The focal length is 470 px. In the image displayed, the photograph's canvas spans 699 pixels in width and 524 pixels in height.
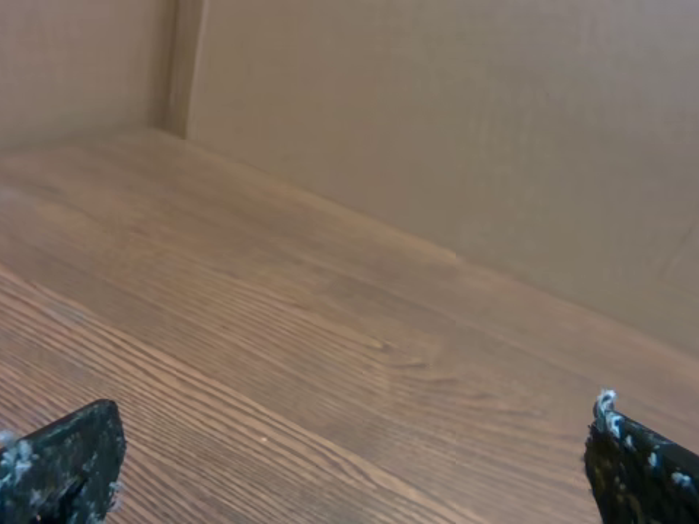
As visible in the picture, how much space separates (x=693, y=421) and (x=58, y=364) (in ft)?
1.761

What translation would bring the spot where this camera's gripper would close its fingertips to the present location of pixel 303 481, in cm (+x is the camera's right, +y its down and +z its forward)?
(-2.9, 9.6, 18.5)

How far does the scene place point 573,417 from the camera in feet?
1.296

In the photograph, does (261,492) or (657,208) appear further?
(657,208)

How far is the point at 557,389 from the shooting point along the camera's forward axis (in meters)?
0.422

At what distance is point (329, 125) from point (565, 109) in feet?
0.960

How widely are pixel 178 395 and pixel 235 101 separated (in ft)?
1.597

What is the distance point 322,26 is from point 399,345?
1.372ft

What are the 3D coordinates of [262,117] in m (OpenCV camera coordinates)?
(-0.121, -0.204, 0.669)

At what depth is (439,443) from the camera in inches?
13.04

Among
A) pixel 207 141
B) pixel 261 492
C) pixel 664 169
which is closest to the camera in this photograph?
pixel 261 492

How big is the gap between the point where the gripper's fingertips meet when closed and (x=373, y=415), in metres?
0.256

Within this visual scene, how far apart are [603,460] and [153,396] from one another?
0.281 m

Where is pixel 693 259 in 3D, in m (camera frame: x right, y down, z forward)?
(0.396, -0.003, 0.528)

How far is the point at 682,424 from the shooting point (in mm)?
426

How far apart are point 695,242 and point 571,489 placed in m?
0.358

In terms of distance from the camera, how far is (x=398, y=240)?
0.608m

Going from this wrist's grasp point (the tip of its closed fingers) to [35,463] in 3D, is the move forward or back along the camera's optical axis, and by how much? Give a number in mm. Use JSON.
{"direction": "back", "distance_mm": 24}

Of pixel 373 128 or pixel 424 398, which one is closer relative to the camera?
pixel 424 398

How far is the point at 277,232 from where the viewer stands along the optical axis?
0.544 metres

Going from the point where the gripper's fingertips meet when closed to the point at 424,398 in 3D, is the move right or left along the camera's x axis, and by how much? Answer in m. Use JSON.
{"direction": "right", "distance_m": 0.057}

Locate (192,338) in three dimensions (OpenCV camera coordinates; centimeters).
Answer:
(-11.8, 5.8, 36.0)

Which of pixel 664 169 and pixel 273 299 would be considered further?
pixel 664 169

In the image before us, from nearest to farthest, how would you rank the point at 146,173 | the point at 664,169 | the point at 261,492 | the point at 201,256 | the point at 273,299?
1. the point at 261,492
2. the point at 273,299
3. the point at 201,256
4. the point at 664,169
5. the point at 146,173

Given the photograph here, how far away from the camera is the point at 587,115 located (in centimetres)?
51.9

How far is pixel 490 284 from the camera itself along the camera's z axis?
1.878 feet

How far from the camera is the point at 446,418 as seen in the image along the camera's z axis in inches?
13.95
